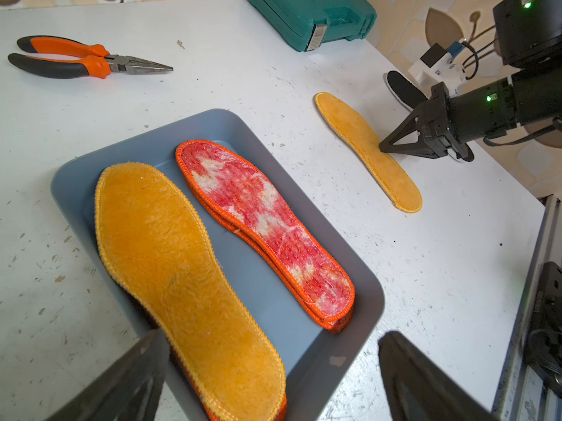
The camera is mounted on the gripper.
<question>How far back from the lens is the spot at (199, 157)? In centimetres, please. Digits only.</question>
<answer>25.6</answer>
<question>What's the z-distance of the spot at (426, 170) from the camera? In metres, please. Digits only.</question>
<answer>0.412</answer>
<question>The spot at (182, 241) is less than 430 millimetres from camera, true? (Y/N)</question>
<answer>Y</answer>
